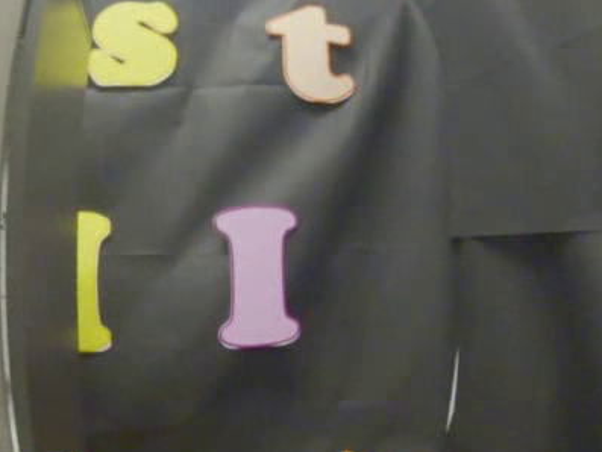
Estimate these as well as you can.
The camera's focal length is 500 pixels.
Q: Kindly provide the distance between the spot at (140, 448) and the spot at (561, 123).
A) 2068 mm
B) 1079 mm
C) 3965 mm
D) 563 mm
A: B) 1079 mm
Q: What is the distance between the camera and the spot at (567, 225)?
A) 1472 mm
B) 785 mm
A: B) 785 mm
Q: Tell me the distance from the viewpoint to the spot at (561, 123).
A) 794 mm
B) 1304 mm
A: A) 794 mm
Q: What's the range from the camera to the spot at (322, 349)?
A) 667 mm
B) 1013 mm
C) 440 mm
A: B) 1013 mm
